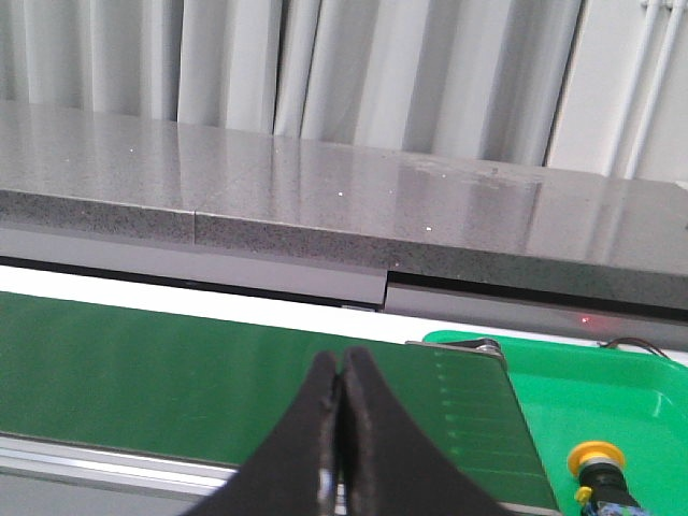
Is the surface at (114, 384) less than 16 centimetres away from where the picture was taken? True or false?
False.

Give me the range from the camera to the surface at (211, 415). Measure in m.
0.317 metres.

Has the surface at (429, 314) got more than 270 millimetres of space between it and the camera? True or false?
True.

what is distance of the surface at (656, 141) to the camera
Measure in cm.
113.7 centimetres.

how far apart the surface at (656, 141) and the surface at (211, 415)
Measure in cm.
115.7 centimetres.

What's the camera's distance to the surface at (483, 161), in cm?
115.9 centimetres.

